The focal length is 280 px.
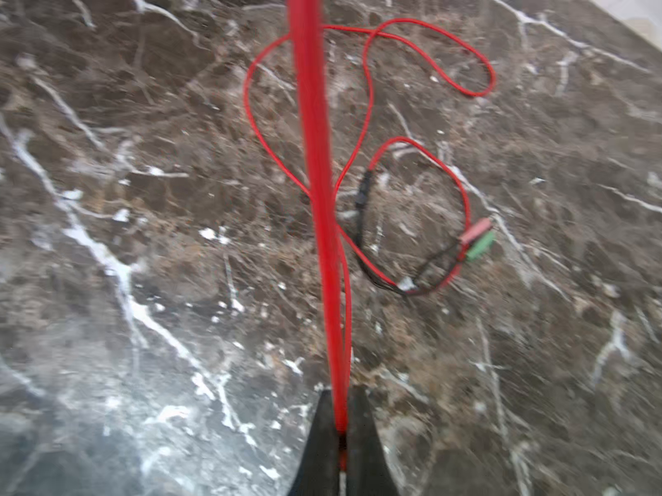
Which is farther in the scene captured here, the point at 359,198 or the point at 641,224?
the point at 641,224

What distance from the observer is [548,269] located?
0.236 meters

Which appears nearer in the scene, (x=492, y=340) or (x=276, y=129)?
(x=492, y=340)

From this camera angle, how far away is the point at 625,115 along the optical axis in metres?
0.287

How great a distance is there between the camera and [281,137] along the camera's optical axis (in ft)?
0.789

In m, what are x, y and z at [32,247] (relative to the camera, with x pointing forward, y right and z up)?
(0.203, -0.207, 0.001)

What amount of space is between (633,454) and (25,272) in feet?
1.517

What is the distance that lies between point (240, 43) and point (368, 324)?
26.2cm

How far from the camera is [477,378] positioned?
0.209 m

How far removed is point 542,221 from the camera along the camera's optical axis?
0.809 feet

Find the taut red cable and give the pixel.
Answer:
[313, 128]

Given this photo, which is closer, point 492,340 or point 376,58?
point 492,340

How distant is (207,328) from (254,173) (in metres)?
0.117

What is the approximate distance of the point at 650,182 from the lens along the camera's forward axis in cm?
26.9

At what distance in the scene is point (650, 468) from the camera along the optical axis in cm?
20.5

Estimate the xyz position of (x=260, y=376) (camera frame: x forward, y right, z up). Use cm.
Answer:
(19.7, -4.9, -8.4)

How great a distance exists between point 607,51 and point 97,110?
20.74 inches

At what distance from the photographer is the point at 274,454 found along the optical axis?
18.7 centimetres
